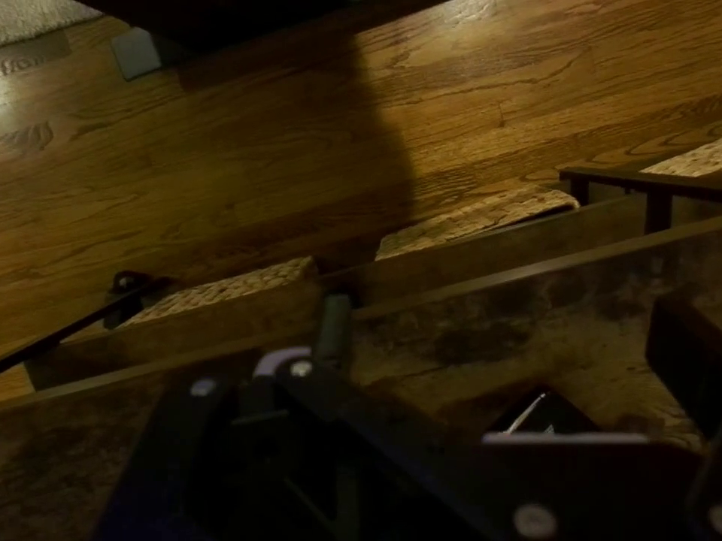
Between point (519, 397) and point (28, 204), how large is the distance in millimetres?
1181

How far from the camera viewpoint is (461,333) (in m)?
0.389

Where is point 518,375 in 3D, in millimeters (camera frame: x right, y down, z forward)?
(114, 76, 391)

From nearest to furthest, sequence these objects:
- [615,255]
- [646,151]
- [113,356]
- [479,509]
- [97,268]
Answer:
[479,509] → [615,255] → [113,356] → [646,151] → [97,268]

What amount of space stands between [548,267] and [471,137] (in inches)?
30.79

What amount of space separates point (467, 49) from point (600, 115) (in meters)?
0.298

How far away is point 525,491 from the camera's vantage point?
0.072 metres

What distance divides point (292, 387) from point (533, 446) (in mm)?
47

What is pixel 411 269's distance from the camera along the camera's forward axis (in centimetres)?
73.4

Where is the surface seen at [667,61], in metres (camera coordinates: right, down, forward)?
(0.602, -0.411, 1.046)

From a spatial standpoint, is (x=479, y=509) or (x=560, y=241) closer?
(x=479, y=509)

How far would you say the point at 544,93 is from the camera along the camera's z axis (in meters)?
1.078

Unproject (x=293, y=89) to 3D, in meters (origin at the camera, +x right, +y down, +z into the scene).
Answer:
(-0.133, -0.363, 1.117)

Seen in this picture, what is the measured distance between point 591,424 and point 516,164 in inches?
32.57

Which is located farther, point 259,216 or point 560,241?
point 259,216

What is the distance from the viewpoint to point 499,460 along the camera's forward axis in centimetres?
8.0

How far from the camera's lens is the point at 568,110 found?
108.1 cm

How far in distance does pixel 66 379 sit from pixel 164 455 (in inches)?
32.55

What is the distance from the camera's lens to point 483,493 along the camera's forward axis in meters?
0.072

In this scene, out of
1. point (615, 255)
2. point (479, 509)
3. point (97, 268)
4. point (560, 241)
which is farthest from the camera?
point (97, 268)

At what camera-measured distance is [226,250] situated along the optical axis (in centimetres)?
120.4

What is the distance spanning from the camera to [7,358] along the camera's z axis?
2.453 ft

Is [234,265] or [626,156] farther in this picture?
[234,265]
